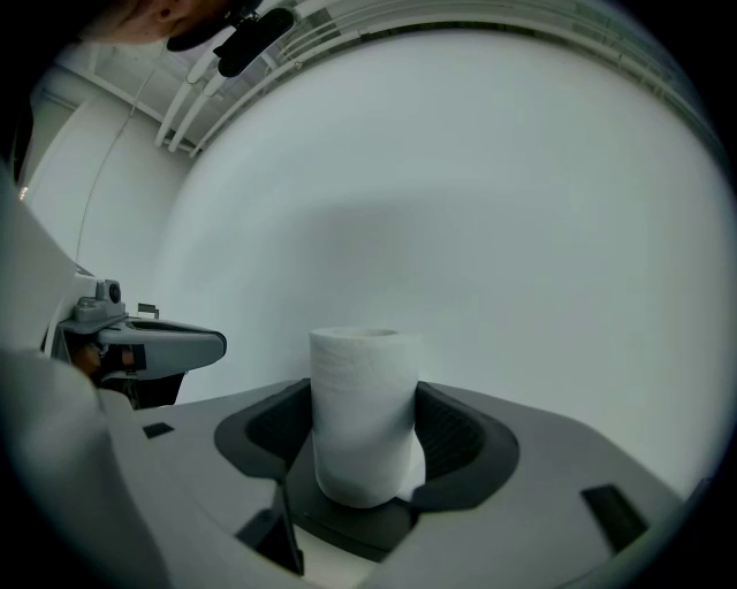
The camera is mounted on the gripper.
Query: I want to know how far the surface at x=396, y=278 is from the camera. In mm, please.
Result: Approx. 194 mm
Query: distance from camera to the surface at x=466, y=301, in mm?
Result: Approx. 175 mm
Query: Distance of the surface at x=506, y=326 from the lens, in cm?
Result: Approx. 16.4 cm
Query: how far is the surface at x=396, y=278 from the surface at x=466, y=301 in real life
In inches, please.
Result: Approx. 3.2 in
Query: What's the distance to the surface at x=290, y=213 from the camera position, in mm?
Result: Approx. 270 mm
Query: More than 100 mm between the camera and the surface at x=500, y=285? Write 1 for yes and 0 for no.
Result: 1
